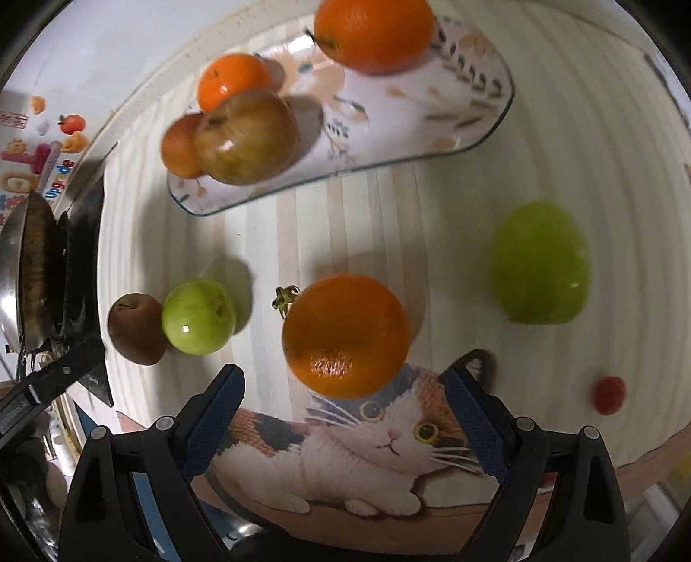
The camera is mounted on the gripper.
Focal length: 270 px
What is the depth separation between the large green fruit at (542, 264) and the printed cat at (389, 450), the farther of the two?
6.6 cm
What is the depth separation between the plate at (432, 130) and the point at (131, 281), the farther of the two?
11.2 cm
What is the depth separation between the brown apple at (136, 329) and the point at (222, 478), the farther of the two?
3.7 cm
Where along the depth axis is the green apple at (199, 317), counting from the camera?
14.9 cm
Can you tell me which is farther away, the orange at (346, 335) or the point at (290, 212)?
The point at (290, 212)
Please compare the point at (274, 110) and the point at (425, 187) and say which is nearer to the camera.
The point at (274, 110)
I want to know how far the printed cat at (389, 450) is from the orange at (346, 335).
10.1 cm
